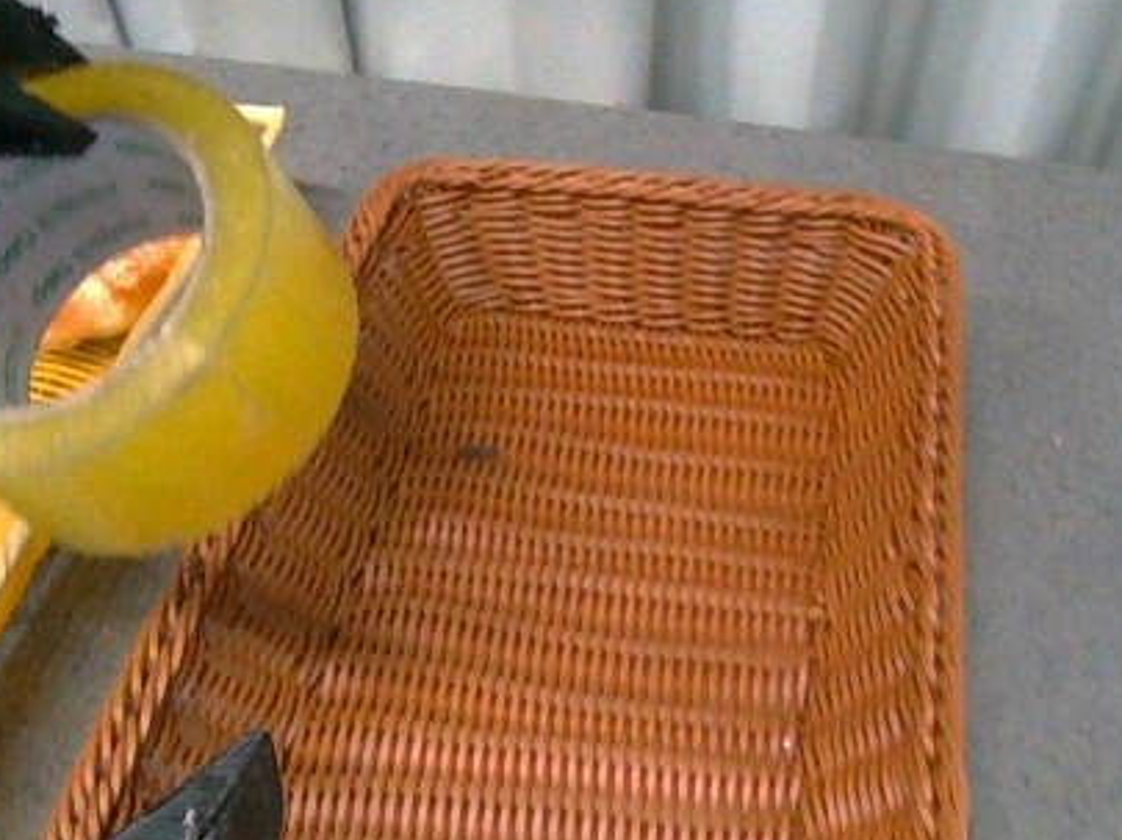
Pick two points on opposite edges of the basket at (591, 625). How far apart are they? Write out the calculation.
True span ≈ 23.9 cm
Edges: (181, 570), (960, 681)
Span in the image = √((960 - 181)² + (681 - 570)²) = 787 px
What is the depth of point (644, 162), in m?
0.589
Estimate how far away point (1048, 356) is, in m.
0.501
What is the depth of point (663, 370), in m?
0.469
